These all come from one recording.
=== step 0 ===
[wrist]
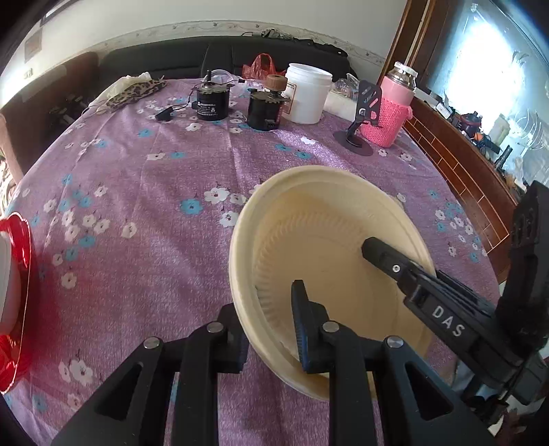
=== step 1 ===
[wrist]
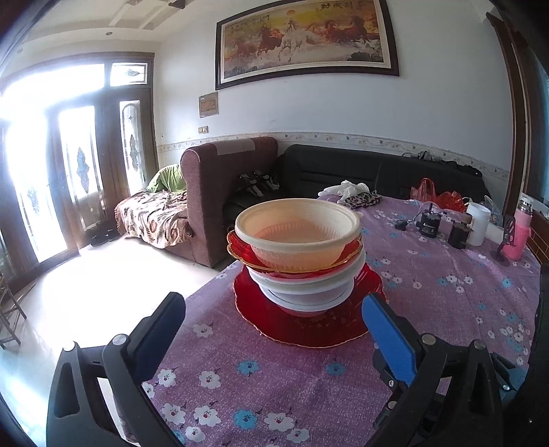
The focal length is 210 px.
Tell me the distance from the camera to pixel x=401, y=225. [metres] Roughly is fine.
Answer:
0.50 m
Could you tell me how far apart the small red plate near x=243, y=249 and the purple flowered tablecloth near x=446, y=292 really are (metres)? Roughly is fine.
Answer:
0.37 m
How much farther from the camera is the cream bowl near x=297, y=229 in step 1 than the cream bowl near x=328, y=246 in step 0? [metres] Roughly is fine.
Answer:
0.15 m
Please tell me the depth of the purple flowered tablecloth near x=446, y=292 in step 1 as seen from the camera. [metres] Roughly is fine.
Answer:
0.28 m
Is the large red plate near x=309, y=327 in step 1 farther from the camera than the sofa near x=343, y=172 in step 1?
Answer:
nope
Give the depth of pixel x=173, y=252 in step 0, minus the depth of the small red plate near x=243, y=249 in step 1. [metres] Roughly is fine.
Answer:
-0.06 m
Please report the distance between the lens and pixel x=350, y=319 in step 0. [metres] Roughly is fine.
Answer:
0.14 m
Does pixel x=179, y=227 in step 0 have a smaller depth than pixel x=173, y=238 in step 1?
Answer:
yep
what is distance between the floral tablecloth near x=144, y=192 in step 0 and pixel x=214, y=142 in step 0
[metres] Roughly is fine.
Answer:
0.12 m
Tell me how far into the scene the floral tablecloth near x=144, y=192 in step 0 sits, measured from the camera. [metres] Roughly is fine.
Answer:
0.20 m
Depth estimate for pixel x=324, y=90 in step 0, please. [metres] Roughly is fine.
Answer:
0.31 m
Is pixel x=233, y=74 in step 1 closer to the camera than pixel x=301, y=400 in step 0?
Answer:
nope
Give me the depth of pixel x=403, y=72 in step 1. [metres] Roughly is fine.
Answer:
1.14 m
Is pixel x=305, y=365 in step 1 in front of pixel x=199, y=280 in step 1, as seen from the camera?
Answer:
yep
